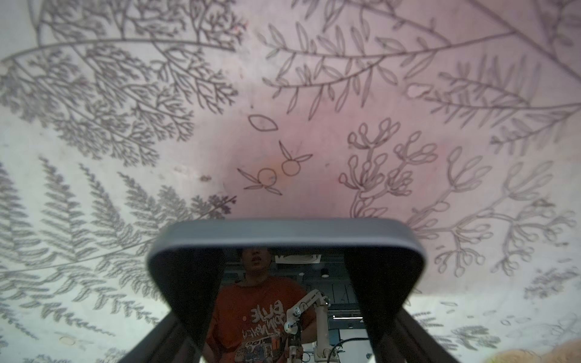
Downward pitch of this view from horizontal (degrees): 63°
